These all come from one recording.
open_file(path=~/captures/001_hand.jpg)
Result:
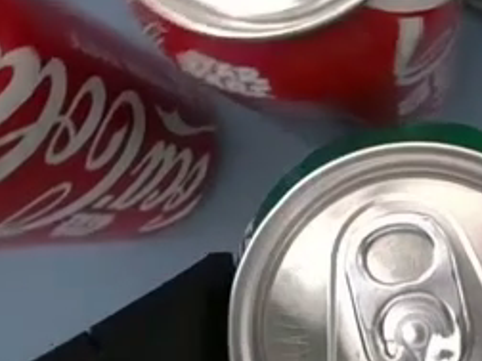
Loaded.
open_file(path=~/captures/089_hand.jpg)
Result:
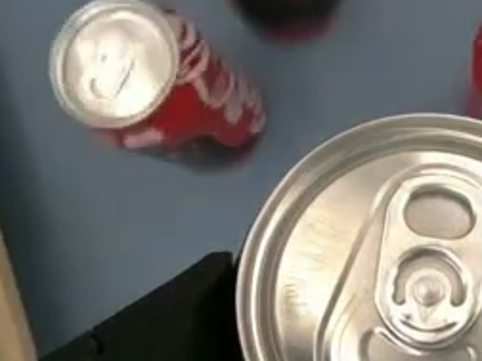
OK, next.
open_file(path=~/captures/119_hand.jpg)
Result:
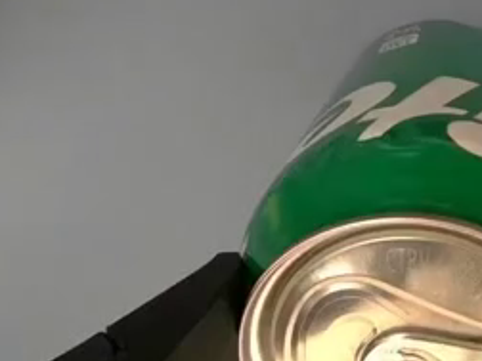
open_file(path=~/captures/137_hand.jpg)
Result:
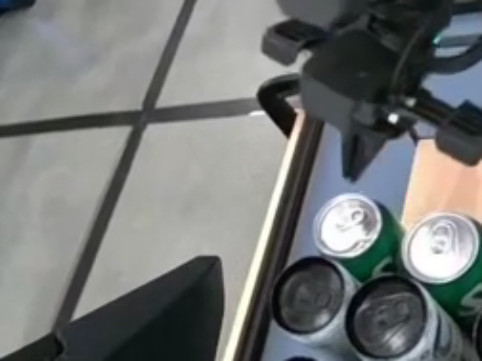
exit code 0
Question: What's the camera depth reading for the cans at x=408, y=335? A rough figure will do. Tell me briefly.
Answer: Approximately 0.36 meters.

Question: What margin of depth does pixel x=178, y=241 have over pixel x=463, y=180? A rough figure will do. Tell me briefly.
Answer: Looks like 1.27 meters.

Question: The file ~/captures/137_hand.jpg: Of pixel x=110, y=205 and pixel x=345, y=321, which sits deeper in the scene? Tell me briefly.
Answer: Pixel x=110, y=205, it's more distant.

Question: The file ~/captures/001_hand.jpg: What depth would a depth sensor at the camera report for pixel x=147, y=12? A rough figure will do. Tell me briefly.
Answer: The depth is 0.10 meters.

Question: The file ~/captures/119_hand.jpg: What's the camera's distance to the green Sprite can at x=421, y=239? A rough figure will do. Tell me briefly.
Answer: Roughly 0.09 meters from the viewpoint.

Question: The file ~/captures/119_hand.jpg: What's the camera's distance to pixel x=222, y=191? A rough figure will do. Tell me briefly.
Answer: Looks like 0.27 meters.

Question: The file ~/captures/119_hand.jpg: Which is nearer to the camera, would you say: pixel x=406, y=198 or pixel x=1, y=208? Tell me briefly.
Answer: It looks like pixel x=406, y=198 is nearer.

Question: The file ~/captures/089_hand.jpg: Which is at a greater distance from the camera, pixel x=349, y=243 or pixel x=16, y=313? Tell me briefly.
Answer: That would be pixel x=16, y=313.

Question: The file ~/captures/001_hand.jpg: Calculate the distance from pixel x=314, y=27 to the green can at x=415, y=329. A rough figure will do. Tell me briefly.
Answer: I'd say 0.05 meters.

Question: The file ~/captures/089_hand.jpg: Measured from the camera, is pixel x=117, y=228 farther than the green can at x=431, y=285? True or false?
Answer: true

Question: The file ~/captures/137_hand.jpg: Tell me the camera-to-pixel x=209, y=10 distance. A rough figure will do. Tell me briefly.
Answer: The depth is 2.30 meters.

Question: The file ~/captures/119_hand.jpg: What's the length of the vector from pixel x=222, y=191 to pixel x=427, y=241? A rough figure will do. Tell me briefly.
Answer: About 0.19 meters.

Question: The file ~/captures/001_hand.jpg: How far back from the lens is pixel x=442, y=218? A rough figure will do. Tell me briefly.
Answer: Depth: 0.09 meters.

